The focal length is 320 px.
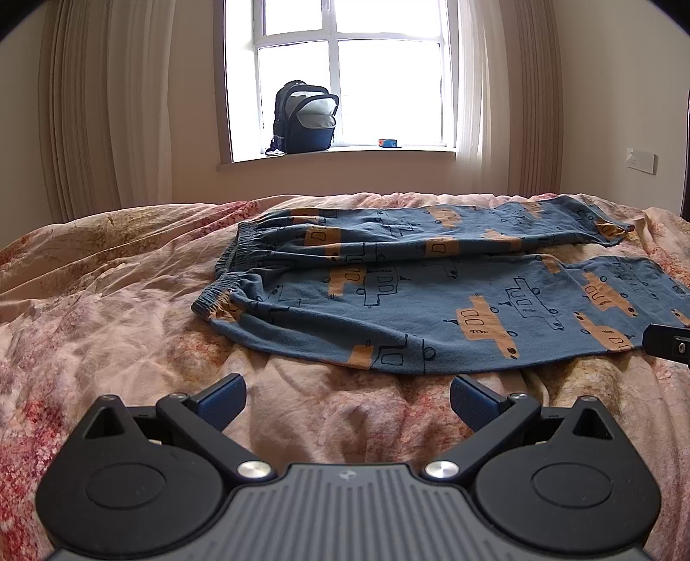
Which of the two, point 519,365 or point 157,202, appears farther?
point 157,202

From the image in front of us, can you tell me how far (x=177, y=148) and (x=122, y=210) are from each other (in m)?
1.354

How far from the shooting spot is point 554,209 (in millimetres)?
471

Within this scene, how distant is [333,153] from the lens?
161.5 centimetres

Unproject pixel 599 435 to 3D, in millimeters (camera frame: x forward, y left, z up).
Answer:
(63, -70, -39)

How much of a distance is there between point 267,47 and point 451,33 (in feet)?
4.515

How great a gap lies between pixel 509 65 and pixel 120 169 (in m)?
2.282

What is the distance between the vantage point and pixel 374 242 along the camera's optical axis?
367 mm

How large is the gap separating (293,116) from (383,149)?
21.24 inches

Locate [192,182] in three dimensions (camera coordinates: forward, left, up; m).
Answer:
(1.625, 0.924, 0.679)

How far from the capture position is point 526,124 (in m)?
1.315

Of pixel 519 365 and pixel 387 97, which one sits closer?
pixel 519 365

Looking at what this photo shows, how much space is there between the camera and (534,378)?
0.204 m

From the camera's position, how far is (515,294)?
0.303 metres

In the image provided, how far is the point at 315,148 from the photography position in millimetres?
1702

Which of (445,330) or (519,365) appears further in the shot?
(445,330)

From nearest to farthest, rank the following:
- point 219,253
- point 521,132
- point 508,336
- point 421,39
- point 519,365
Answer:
point 519,365
point 508,336
point 219,253
point 521,132
point 421,39

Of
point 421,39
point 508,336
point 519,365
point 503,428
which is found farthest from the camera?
point 421,39

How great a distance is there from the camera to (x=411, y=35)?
176.4cm

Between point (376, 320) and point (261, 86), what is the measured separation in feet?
8.142

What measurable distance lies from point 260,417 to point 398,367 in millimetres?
102

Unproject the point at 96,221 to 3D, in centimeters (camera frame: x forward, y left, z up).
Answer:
(45.7, 48.6, 14.7)

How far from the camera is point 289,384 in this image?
213 millimetres
